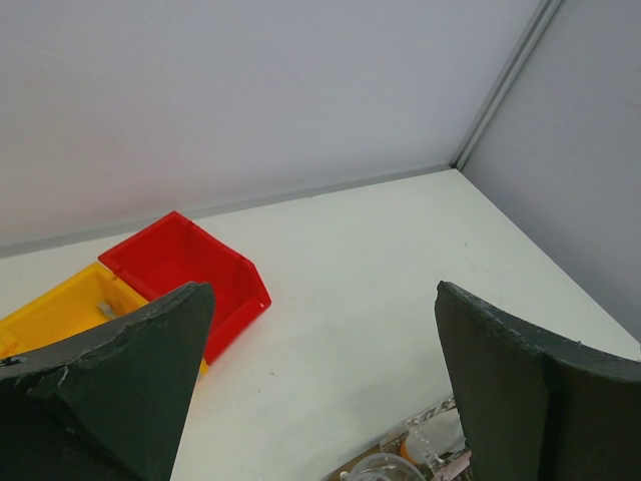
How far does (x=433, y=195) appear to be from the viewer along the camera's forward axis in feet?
2.759

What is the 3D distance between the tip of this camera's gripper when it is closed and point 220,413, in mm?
369

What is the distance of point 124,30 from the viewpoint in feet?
1.416

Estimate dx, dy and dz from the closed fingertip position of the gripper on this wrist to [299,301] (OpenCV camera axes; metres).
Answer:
(-0.031, 0.066, 0.433)

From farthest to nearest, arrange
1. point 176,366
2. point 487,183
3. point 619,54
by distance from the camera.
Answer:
1. point 487,183
2. point 619,54
3. point 176,366

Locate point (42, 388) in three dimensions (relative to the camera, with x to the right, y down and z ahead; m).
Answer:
(-0.045, 0.023, 0.063)

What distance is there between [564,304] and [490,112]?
1.415 feet

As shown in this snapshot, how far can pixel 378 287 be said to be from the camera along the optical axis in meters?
0.634

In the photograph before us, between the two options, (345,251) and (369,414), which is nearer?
(369,414)

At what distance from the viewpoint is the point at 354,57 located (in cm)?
60.7

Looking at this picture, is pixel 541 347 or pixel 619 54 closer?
pixel 541 347

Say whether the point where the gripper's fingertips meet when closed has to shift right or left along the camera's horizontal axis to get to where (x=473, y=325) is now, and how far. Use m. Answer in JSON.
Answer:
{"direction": "right", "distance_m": 0.043}

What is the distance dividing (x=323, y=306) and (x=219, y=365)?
0.561ft

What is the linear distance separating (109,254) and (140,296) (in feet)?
0.224

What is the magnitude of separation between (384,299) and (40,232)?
0.519 meters

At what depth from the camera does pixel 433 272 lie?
68.4cm

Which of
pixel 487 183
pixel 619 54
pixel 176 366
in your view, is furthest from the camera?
pixel 487 183

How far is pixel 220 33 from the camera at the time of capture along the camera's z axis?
1.589 feet

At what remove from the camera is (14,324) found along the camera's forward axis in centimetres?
39.1

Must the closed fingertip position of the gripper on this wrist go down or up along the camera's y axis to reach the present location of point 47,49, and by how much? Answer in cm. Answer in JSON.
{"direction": "up", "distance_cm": 22.3}

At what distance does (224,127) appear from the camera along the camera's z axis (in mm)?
588

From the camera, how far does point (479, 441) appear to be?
0.106 meters

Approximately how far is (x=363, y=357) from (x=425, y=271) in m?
0.216

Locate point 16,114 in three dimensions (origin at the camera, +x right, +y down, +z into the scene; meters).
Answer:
(-0.345, -0.147, 0.439)

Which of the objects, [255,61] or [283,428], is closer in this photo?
[283,428]

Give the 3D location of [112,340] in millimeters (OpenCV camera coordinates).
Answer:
(-47, 22, 88)

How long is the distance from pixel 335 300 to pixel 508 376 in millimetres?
513
